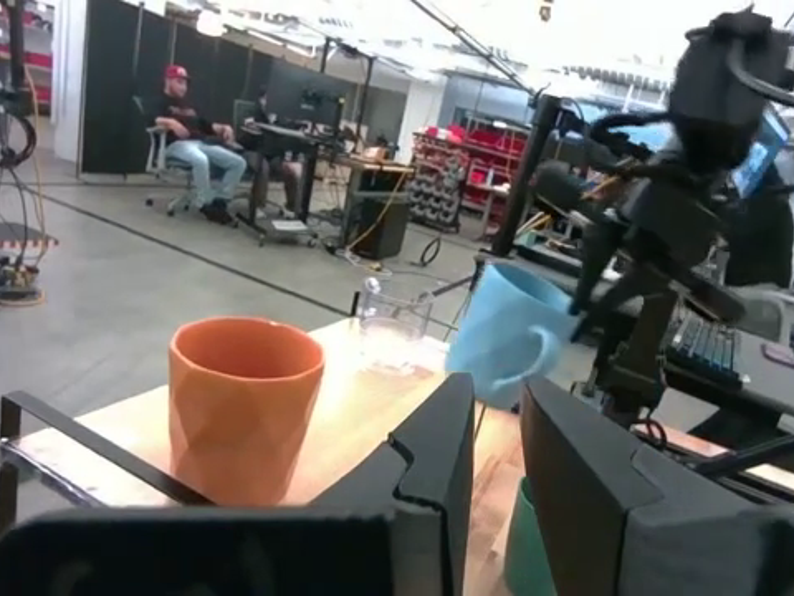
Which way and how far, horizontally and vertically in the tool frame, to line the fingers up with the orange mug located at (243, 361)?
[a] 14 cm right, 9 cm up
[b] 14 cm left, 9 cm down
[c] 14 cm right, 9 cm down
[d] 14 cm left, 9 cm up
b
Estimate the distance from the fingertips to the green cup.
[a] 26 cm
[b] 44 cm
b
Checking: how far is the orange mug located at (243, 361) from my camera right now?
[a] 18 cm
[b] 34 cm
b
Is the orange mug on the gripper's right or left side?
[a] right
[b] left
b
